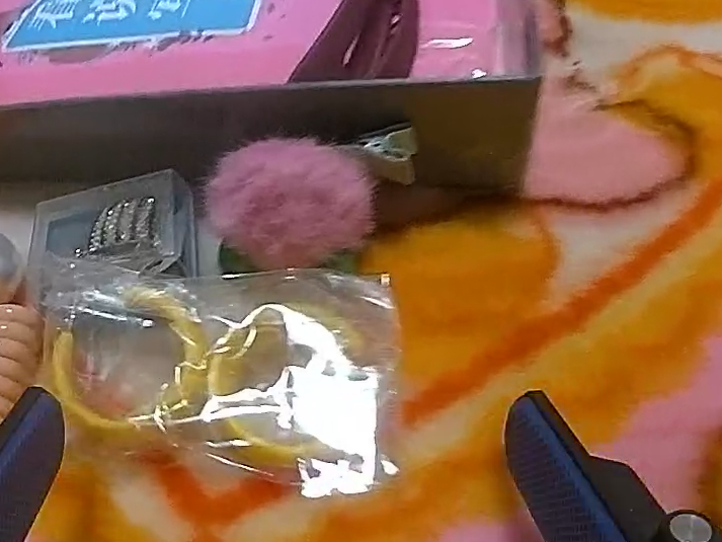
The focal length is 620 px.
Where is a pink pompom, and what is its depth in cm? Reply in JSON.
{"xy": [287, 202], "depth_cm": 14.6}
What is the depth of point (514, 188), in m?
0.17
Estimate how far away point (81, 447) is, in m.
0.14
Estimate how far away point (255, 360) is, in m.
0.13
